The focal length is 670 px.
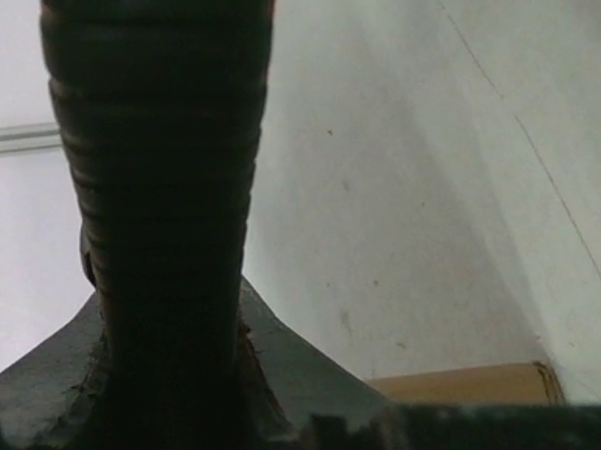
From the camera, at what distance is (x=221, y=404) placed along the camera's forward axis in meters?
0.101

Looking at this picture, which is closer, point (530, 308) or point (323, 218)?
point (530, 308)

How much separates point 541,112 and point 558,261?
0.042 meters

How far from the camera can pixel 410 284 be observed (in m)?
0.280

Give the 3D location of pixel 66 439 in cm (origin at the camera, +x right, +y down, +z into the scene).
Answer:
(-2.4, 2.2, 6.6)

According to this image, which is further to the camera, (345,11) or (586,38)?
(345,11)

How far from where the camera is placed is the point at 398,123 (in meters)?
0.272

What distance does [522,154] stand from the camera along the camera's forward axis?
20.8cm

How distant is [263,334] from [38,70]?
0.769m

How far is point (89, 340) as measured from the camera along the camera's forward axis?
9.9 centimetres

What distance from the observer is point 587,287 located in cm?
19.2

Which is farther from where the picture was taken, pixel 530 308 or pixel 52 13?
pixel 530 308

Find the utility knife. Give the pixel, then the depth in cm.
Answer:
[160, 64], 6.3 cm

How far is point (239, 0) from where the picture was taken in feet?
0.204

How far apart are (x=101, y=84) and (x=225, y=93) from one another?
13mm

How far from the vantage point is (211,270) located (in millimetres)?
83

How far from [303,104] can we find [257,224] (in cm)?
13.1

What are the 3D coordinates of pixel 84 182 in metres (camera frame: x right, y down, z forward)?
(-0.024, -0.005, 0.073)
